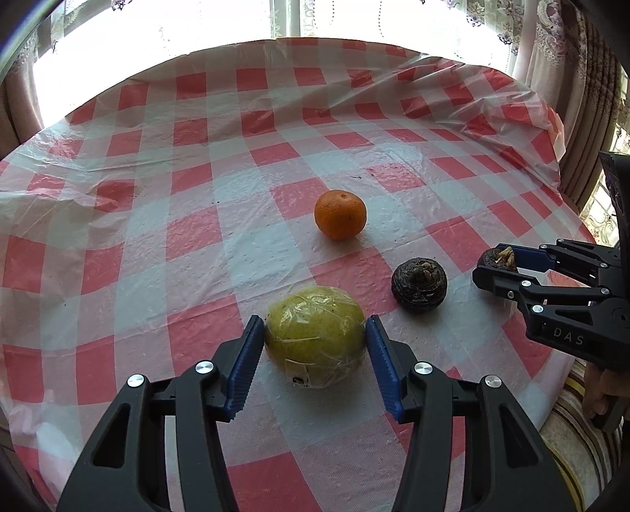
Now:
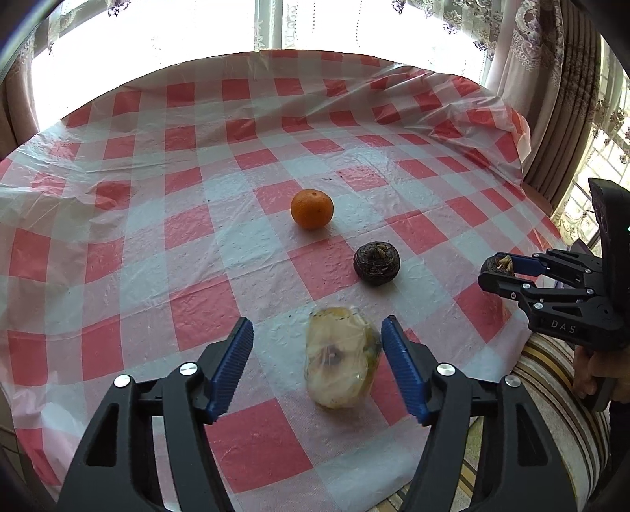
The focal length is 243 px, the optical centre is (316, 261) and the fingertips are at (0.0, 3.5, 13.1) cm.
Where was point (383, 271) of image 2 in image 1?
[428, 298]
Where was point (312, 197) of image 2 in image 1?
[341, 200]
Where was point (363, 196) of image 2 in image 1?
[398, 199]
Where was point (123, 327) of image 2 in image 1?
[116, 350]
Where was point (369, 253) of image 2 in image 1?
[413, 274]
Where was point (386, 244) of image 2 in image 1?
[431, 262]
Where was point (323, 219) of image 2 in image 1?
[355, 228]
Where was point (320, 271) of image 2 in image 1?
[350, 294]
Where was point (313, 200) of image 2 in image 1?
[343, 204]
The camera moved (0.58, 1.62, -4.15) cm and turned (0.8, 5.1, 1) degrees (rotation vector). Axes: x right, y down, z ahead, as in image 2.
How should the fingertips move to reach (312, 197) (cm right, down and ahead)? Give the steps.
Match in image 1: (341, 200)
Lens distortion: small
With the camera's turn undone = (341, 200) rotated by (-0.8, -5.1, -1) degrees = (318, 204)
Disparity in y = 204 − 197 = 7 px, too small to triangulate
Estimated depth ≈ 22.0 cm
Right of the camera ≈ -0.4 cm
Down from the camera ≈ -6.0 cm
Offset = (right, down, depth) − fingertips = (-0.4, -6.0, 22.0) − (0.0, 3.5, 13.1) = (-0.4, -9.5, 8.9) cm
If I closed now, would that point be between the fingertips? no
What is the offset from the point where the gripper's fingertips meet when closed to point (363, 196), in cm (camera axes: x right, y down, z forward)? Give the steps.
Match in image 1: (398, 199)
Lens distortion: too large to triangulate
Estimated depth ≈ 28.2 cm
Right of the camera ≈ 5.6 cm
Down from the camera ≈ -7.8 cm
Offset = (right, down, depth) − fingertips = (5.6, -7.8, 28.2) − (0.0, 3.5, 13.1) = (5.6, -11.3, 15.1) cm
If I closed now, would that point be between the fingertips? no
